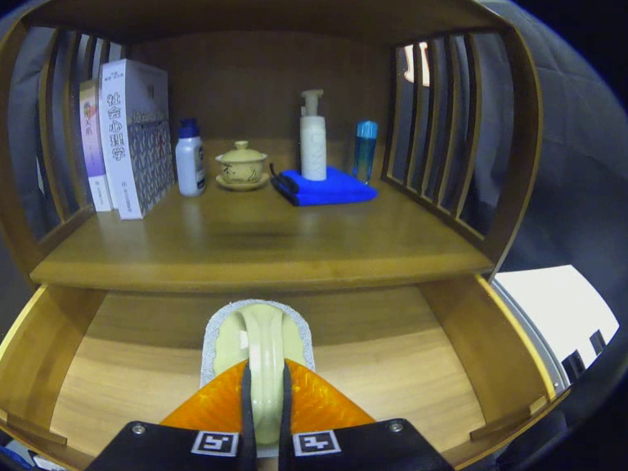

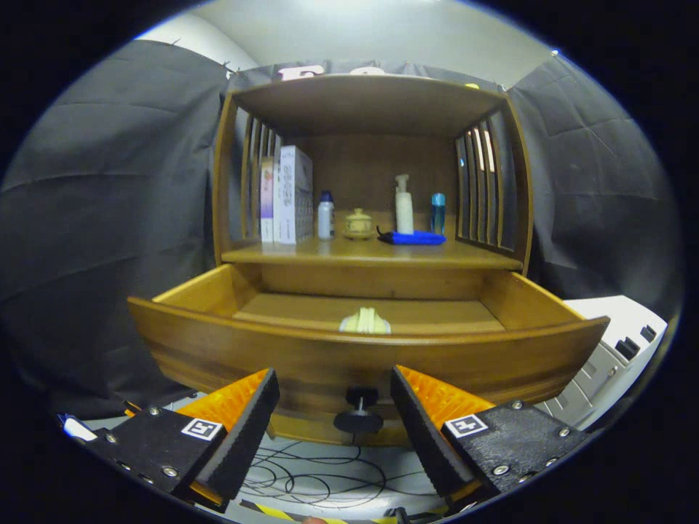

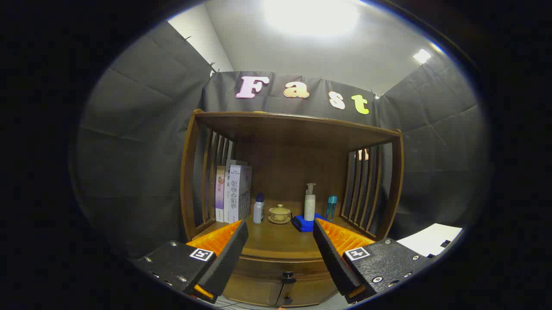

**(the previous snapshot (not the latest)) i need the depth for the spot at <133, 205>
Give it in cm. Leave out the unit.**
57.2

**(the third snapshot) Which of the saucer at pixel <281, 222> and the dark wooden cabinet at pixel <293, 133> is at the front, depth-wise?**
dark wooden cabinet

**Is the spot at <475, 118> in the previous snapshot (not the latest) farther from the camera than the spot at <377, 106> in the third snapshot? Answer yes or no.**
no

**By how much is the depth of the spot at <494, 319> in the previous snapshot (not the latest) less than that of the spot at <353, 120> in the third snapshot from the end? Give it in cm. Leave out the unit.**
12.9

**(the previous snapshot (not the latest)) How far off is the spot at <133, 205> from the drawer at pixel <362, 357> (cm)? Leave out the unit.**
94.9

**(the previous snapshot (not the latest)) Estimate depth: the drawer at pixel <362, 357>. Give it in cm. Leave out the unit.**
14.4

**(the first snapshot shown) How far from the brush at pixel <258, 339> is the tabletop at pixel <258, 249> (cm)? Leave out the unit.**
13.1

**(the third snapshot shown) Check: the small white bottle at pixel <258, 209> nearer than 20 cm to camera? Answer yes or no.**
no

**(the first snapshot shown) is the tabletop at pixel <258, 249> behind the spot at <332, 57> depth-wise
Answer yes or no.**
no

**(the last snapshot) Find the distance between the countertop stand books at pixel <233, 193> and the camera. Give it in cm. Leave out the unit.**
40.4

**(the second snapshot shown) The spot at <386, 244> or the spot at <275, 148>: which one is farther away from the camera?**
spot at <275, 148>

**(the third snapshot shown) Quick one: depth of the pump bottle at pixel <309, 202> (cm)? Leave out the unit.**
52.7

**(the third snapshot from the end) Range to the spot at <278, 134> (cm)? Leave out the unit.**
47.7

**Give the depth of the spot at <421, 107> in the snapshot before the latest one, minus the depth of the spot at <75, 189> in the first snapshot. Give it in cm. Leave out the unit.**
15.8

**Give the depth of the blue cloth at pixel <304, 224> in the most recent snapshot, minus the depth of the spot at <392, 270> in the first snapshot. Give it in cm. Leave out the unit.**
21.2

